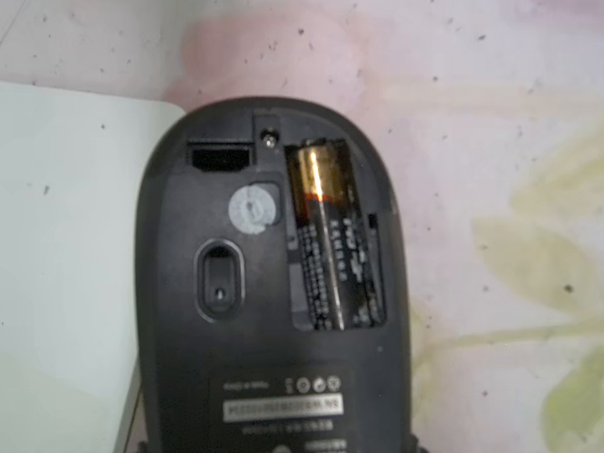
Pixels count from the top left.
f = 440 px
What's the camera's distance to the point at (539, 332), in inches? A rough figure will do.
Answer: 4
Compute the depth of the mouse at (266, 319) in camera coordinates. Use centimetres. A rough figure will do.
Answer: 9
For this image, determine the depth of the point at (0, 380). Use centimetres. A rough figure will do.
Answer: 14
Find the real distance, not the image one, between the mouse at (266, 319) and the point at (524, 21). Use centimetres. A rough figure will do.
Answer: 10
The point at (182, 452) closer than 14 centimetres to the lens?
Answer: Yes.
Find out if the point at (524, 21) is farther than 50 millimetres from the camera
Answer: Yes.
